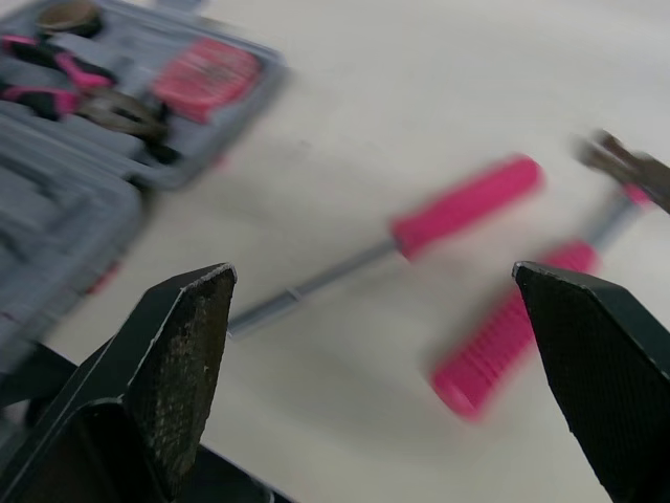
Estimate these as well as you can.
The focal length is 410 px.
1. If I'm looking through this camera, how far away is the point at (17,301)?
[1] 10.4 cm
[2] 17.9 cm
2
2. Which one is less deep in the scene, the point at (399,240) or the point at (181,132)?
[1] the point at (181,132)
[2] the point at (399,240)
2
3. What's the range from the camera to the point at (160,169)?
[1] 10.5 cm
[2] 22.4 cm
2
